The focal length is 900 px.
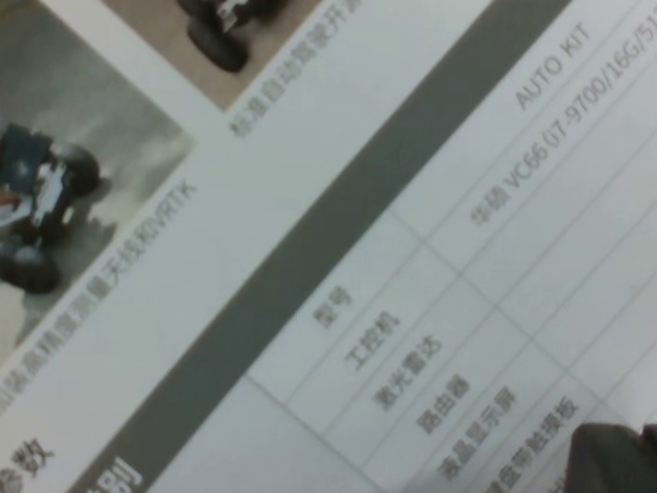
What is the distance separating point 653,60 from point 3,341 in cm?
8.6

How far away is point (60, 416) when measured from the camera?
0.101 m

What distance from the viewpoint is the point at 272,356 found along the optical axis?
10.6 centimetres

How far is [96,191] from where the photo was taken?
10.1 cm

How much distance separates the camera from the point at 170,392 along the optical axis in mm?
103

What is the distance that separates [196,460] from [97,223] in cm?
3.0

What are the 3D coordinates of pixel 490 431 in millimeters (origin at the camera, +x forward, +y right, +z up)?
(110, 20, -22)

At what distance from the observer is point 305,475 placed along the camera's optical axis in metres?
0.105

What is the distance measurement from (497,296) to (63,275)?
52 millimetres

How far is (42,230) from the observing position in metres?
0.099

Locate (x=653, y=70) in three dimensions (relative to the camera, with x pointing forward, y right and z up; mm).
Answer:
(118, 41, 22)

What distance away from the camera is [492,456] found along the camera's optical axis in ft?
0.362

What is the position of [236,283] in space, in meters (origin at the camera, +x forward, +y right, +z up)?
(0.105, -0.011, -0.004)

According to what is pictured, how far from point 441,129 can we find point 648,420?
0.044 m

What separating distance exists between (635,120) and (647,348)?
29mm

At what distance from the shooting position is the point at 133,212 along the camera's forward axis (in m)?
0.103

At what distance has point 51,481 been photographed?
101 mm
